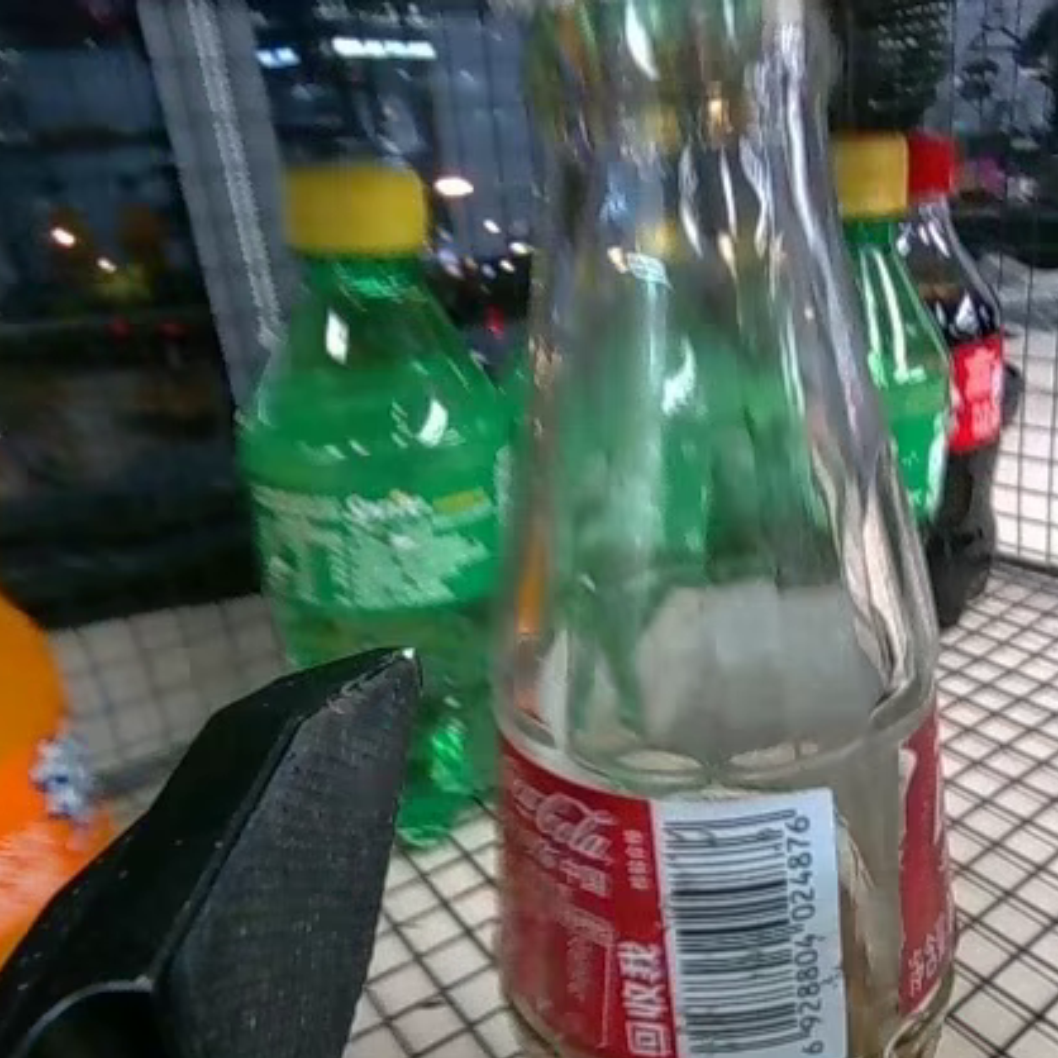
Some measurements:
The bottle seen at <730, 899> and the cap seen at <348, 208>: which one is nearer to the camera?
The bottle
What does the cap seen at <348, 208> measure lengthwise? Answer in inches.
1.2 inches
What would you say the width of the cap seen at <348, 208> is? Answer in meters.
0.018 meters
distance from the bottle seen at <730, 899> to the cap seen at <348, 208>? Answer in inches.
6.8 inches
